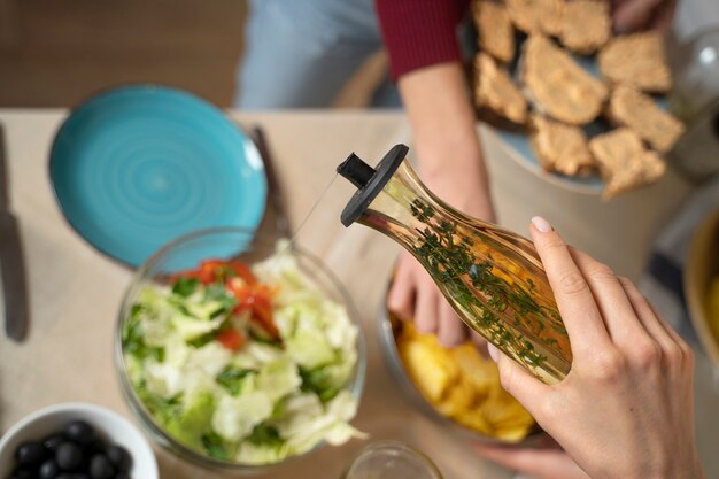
What's the overall length of the bowl of chips seen at (453, 385)? Reply in plain English. 0.170 m.
What's the overall length of the bottle cap? Reply in plain English. 0.065 m.
What's the overall length of the cracker seen at (559, 83)? Reply in plain English. 0.104 m.
Give me the width of the cracker seen at (559, 83), please. Reply in plain English. It measures about 0.062 m.
